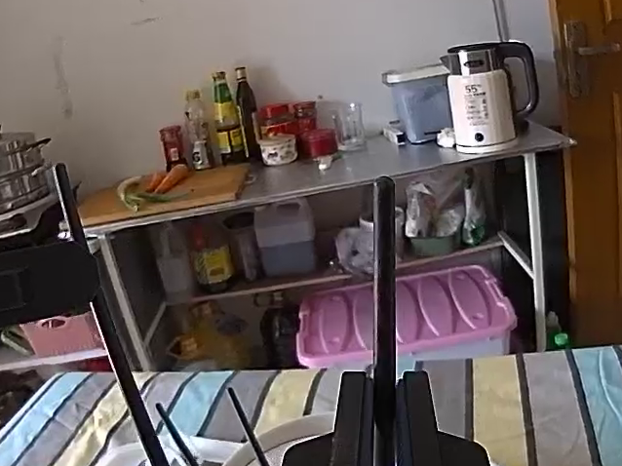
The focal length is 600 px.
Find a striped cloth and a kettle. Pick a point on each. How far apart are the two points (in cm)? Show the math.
Striped cloth: pixel (578, 423), depth ≈ 48.0 cm
Kettle: pixel (486, 120), depth ≈ 128.9 cm
Gap in the image plane ≈ 42.7 cm
Depth gap = 128.9 − 48.0 = 80.9 cm
Distance = √(gap in the image plane² + depth gap²) = √(42.7² + 80.9²) = 91.5 cm
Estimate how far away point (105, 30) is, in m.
1.54
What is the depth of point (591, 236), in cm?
151.6
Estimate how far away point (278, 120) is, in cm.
160.6
